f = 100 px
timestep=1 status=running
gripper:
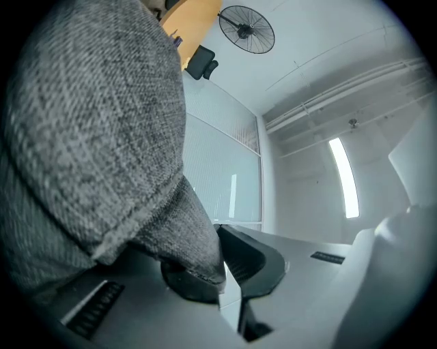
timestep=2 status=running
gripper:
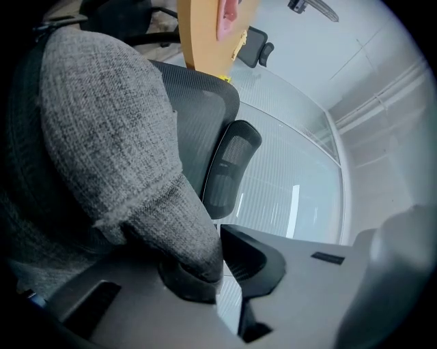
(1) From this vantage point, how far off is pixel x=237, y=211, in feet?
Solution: The camera is 1.6 feet from pixel x=237, y=211.
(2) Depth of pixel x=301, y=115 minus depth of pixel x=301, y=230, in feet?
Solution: 0.9 feet.
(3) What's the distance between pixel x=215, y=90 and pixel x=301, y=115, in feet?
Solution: About 3.7 feet.
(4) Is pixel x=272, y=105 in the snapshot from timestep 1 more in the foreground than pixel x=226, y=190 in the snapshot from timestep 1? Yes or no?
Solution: no
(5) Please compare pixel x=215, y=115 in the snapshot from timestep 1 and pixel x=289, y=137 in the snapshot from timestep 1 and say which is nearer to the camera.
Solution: Pretty sure it's pixel x=215, y=115 in the snapshot from timestep 1.
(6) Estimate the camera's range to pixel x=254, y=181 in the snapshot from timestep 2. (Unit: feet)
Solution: Looks like 1.8 feet.
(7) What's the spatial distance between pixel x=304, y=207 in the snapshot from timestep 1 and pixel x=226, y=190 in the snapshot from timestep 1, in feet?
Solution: Roughly 5.8 feet.
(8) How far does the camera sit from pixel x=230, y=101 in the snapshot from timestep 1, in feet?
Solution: The camera is 5.2 feet from pixel x=230, y=101 in the snapshot from timestep 1.
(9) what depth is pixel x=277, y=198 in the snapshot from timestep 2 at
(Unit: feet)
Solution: 1.8 feet.
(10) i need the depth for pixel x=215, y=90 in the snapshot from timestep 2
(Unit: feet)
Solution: It's about 0.7 feet away.
